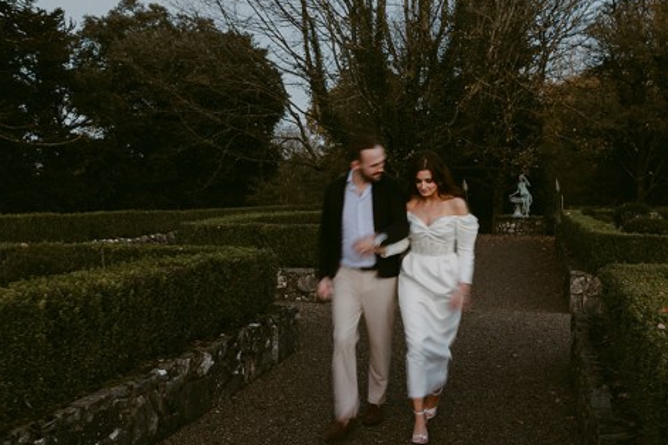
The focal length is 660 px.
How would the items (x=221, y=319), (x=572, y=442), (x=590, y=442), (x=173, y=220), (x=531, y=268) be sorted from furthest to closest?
1. (x=173, y=220)
2. (x=531, y=268)
3. (x=221, y=319)
4. (x=572, y=442)
5. (x=590, y=442)

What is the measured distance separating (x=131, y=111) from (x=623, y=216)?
1983 centimetres

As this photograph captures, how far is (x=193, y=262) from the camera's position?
5.46m

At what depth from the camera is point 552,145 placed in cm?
2481

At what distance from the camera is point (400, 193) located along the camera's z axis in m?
4.48

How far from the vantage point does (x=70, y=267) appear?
7005mm

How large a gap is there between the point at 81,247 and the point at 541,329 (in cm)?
542

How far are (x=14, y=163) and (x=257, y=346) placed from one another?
21.9m

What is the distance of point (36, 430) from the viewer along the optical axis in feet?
11.2

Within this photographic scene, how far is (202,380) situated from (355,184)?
187 centimetres

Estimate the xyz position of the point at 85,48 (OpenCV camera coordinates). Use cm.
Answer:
(-1087, -761, 2991)

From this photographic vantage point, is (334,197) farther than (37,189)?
No

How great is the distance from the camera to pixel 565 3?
19329mm

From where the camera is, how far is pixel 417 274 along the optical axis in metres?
4.37

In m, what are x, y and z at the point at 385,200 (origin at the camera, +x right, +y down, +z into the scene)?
(0.34, -0.15, 4.43)

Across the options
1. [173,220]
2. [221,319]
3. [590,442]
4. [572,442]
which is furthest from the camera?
[173,220]

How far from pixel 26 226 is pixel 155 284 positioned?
47.3 feet

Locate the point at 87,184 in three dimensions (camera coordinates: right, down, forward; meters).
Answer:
(-9.82, -1.48, 26.98)

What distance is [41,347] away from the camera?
3704 mm

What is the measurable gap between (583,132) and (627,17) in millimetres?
4700

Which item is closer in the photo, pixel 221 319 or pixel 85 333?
pixel 85 333

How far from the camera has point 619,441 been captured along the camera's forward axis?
3132 mm

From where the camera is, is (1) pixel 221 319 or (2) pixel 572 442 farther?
(1) pixel 221 319
